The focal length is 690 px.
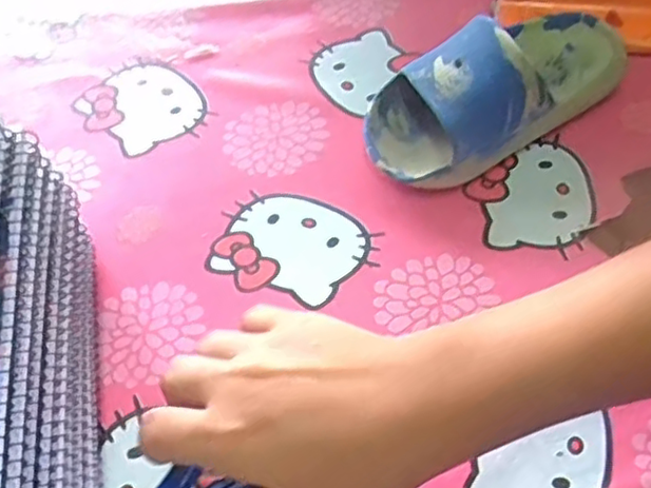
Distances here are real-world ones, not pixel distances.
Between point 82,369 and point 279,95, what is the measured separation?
0.23m

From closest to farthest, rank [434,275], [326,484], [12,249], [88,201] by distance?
[326,484] < [12,249] < [434,275] < [88,201]

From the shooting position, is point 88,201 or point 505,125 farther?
point 88,201

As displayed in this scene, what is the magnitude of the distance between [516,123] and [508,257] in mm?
79

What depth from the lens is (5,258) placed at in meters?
0.29

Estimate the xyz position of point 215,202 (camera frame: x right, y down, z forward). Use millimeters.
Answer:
(-66, -25, 431)

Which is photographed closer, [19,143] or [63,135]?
[19,143]

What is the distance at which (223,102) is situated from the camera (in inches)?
18.83

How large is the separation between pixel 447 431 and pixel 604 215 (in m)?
0.21

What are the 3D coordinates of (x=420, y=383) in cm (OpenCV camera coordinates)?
(3.4, 5.0, 24.5)

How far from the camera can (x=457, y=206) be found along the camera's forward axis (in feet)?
1.35

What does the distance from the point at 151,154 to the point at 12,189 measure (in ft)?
0.50

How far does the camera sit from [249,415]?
250 millimetres

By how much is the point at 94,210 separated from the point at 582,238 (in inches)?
11.54

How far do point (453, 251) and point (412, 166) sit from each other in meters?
0.06

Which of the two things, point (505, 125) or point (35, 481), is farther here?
point (505, 125)

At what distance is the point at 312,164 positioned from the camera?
1.439 feet

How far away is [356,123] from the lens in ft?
1.47

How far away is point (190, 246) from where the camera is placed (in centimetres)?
41.7

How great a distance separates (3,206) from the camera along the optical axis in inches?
11.93

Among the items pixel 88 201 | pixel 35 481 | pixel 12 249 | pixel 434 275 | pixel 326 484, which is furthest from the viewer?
pixel 88 201

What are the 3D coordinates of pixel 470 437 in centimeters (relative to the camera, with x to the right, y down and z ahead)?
(5.3, 7.1, 24.5)

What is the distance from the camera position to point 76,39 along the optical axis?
1.728 feet
